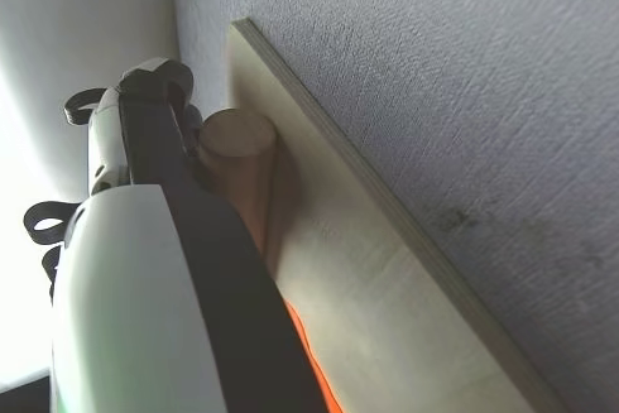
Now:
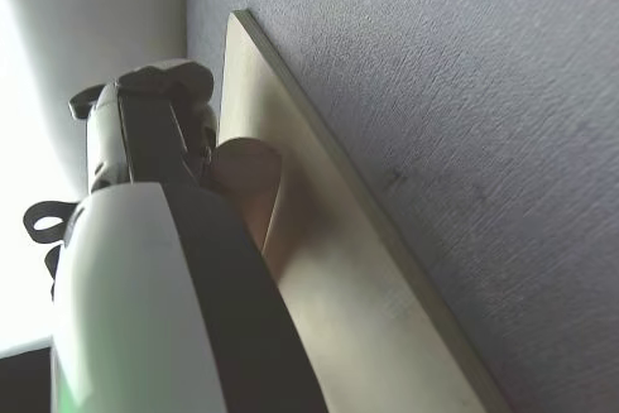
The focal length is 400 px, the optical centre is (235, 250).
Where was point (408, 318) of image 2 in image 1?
[489, 387]
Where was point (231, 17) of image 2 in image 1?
[230, 27]
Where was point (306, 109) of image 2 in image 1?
[334, 134]
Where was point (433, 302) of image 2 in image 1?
[522, 371]
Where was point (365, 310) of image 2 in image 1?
[427, 365]
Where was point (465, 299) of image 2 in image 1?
[567, 373]
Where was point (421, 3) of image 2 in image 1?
[494, 11]
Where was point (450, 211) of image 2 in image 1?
[544, 269]
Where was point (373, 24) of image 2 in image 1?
[421, 36]
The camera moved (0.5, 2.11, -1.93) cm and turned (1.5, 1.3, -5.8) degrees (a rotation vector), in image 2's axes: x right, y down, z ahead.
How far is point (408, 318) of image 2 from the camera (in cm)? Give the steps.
In image 1: (489, 387)
Lens distortion: too large to triangulate
Depth ≈ 11.1 cm
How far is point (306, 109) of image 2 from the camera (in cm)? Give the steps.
In image 1: (334, 134)
Lens distortion: small
Corrected for the turn = (334, 134) rotated by (-1.5, -1.3, 5.8) degrees = (334, 156)
Disparity in y = 156 − 109 = 47 px
Pixels from centre = 156 − 250 = -94 px
Depth = (focal length × move down − pixels from centre × move ahead) / disparity = (400 × 2.11 − (-94) × (-1.93)) / 47 = (844 − 181.42) / 47 = 662.58 / 47 = 14.1 cm
